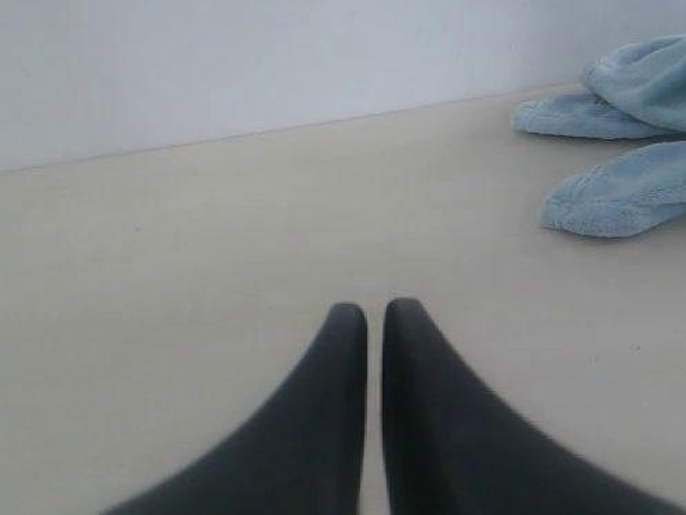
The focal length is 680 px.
The distance between the lens and the point at (432, 354) is 9.6cm.
distance from the point at (498, 29) to the point at (548, 471) is roughly 62.8cm
Between the point at (147, 78) and the point at (548, 471), the nearer to the camera turns out to be the point at (548, 471).
In camera coordinates, the point at (39, 454) has a depth of 38.3cm.
The camera depth at the point at (592, 398) is 34.3cm.
As far as I can tell, the point at (498, 29) is 63.2cm from the camera.
distance from the point at (432, 354) to the point at (147, 78) is roughly 61.7cm
From the point at (39, 454) to the point at (592, 398) it is 29.0cm.
